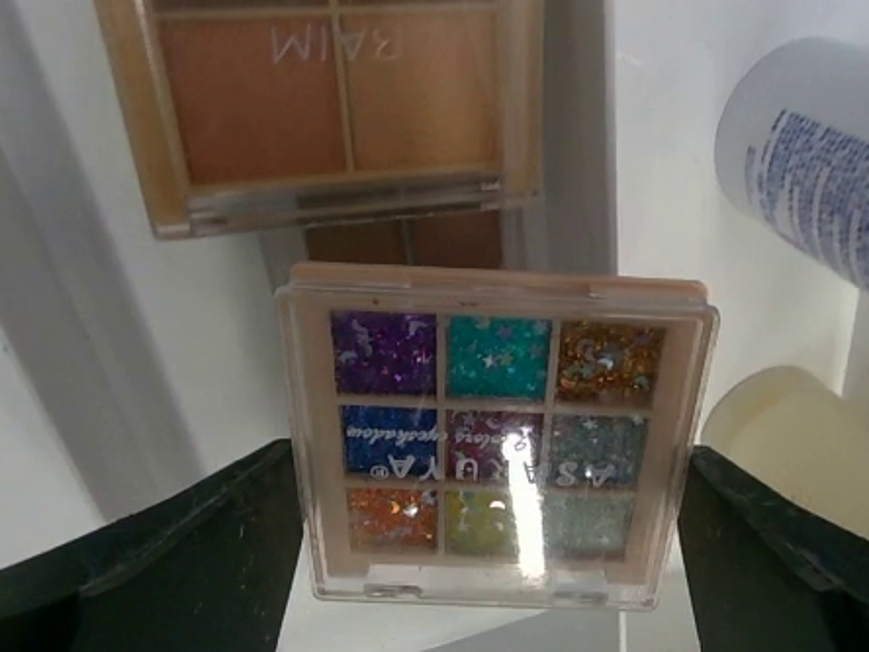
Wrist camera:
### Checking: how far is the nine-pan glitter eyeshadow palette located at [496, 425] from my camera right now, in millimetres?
Roughly 132 millimetres.

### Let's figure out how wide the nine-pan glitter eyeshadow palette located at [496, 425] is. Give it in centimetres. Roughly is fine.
The nine-pan glitter eyeshadow palette located at [496, 425]: about 7 centimetres.

